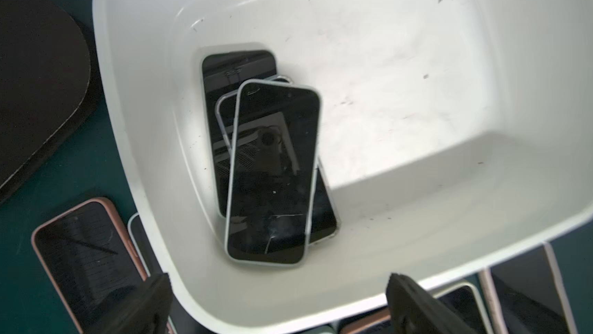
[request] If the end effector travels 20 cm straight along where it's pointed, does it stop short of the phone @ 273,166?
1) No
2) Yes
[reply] 1) No
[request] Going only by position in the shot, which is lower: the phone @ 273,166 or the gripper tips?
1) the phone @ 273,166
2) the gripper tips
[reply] 2) the gripper tips
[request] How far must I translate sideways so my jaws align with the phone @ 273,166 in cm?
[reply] left 0.6 cm
